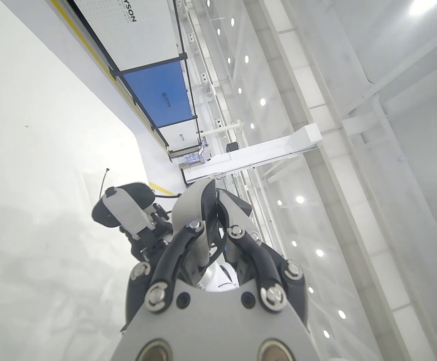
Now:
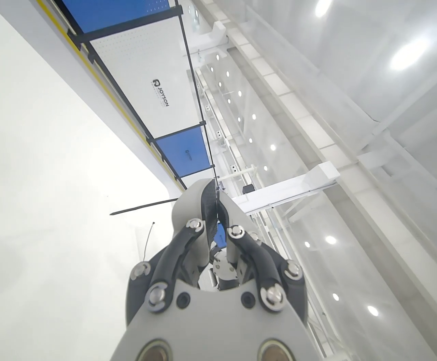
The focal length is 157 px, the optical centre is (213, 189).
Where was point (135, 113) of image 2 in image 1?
[95, 33]
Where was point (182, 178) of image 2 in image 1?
[160, 129]
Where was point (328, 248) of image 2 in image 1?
[296, 206]
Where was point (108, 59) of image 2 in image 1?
out of view
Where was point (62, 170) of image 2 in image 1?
out of view
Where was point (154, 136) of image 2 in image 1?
[120, 68]
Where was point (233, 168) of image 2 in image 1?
[218, 123]
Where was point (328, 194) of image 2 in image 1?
[307, 157]
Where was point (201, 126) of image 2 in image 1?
[181, 61]
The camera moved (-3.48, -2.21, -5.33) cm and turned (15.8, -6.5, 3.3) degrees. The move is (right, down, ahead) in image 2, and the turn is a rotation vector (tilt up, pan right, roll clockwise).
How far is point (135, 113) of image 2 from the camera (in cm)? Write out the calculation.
In image 1: (95, 33)
Lens distortion: too large to triangulate
Estimated depth ~ 174.1 cm
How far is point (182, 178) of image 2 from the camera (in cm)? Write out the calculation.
In image 1: (160, 129)
Lens distortion: small
Corrected for the turn = (160, 129) rotated by (-15.8, 6.5, -3.3) degrees = (180, 178)
Disparity in x = 180 - 182 = -2 px, too small to triangulate
Estimated depth ~ 324.6 cm
